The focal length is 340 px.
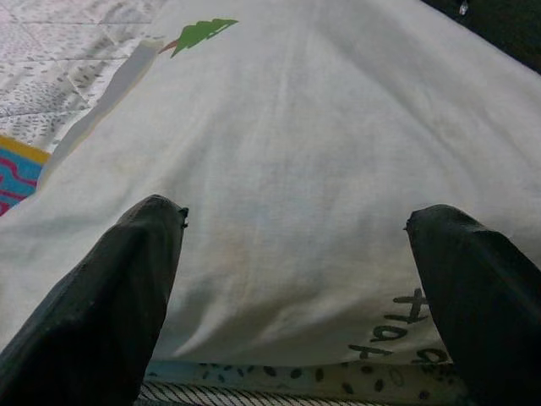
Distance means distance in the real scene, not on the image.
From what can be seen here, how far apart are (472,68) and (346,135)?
0.09 metres

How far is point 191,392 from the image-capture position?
0.671 ft

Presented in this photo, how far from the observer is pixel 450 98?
0.576ft

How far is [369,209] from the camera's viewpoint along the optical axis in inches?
5.81

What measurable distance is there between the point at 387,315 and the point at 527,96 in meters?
0.13

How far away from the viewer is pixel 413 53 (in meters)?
0.20

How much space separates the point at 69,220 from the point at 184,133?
6.8 cm

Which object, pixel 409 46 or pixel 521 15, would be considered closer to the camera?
pixel 409 46

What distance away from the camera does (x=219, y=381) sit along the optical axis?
21.8 centimetres

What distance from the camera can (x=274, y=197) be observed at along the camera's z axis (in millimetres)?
152

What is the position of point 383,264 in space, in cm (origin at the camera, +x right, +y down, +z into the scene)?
(4.7, 2.7, 14.6)

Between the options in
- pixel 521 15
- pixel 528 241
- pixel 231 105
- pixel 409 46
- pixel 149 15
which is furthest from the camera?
pixel 149 15

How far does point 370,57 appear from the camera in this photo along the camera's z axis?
0.634 ft

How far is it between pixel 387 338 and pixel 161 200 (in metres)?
0.13

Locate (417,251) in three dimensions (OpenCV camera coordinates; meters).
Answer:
(0.042, 0.015, 0.099)

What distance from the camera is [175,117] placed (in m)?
0.18

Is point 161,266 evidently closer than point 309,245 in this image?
Yes

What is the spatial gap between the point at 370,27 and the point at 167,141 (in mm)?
147

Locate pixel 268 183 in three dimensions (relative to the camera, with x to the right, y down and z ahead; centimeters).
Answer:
(-0.1, -0.8, 15.4)

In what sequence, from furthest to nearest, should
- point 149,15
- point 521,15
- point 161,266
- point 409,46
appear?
1. point 149,15
2. point 521,15
3. point 409,46
4. point 161,266

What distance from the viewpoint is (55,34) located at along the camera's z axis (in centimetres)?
45.8

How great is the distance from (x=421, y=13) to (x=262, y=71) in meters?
0.13

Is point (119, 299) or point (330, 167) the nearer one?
point (119, 299)
